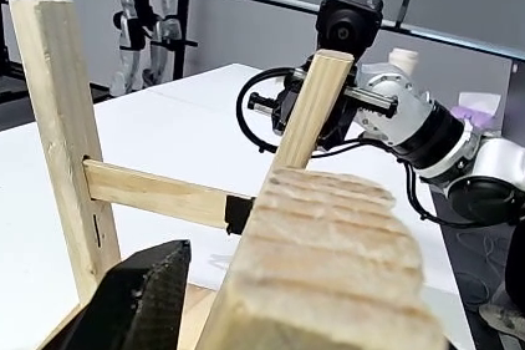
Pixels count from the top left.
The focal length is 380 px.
Not the length, the width: how wide is the crossbar in mm? 22
Tell me the distance from the camera to the crossbar. [mm] 222
